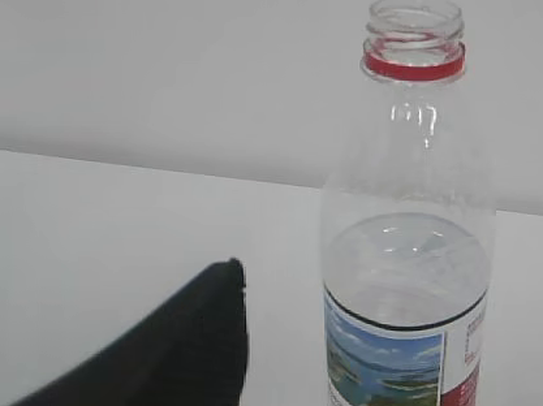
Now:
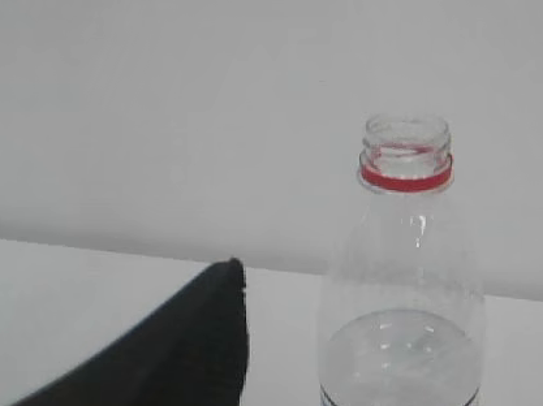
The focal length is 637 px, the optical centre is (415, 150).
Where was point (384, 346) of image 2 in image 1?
[389, 250]
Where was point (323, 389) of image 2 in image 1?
[326, 288]
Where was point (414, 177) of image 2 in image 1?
[423, 65]
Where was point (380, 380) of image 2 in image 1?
[385, 280]
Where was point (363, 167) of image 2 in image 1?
[368, 55]
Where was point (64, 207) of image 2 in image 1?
[62, 117]
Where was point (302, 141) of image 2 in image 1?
[304, 50]
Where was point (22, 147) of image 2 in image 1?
[16, 55]
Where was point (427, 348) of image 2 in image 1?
[434, 248]
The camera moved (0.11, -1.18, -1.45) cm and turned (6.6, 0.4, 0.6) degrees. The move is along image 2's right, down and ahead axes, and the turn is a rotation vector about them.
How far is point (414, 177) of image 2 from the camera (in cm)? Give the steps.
Same point in image 1: (423, 65)
Lens distortion: small
With the camera's turn undone = (423, 65) rotated by (-6.6, -0.4, -0.6) degrees = (418, 139)
Disparity in y = 139 - 177 = -38 px
Pixels from centre = 139 - 150 = -11 px
Depth = (focal length * move down - pixels from centre * move ahead) / disparity = (637 * (-1.18) - (-11) * (-1.45)) / (-38) = (-751.66 - 15.95) / (-38) = -767.61 / (-38) = 20.2 cm
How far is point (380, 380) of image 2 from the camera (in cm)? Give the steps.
Same point in image 1: (385, 280)
Lens distortion: small
With the camera's turn undone = (385, 280) rotated by (-6.6, -0.4, -0.6) degrees = (381, 359)
Disparity in y = 359 - 380 = -21 px
Pixels from centre = 359 - 150 = 209 px
Depth = (focal length * move down - pixels from centre * move ahead) / disparity = (637 * (-1.18) - 209 * (-1.45)) / (-21) = (-751.66 - (-303.05)) / (-21) = -448.61 / (-21) = 21.4 cm
